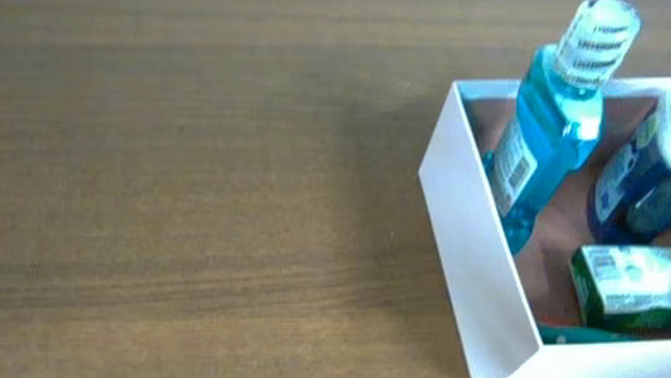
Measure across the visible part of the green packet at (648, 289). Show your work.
Real size ≈ 5.7 cm
Endpoints: (648, 246), (648, 329)
Apparent size = 329 − 246 = 83 px
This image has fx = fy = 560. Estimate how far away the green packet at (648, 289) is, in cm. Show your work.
Distance from the camera = focal length × real size ÷ apparent size = 560 × 5.7 ÷ 83 = 38.5 cm
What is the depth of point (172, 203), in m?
0.418
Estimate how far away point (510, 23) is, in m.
0.557
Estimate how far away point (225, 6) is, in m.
0.540
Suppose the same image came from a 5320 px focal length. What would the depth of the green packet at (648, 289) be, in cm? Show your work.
Distance from the camera = focal length × real size ÷ apparent size = 5320 × 5.7 ÷ 83 = 365.3 cm
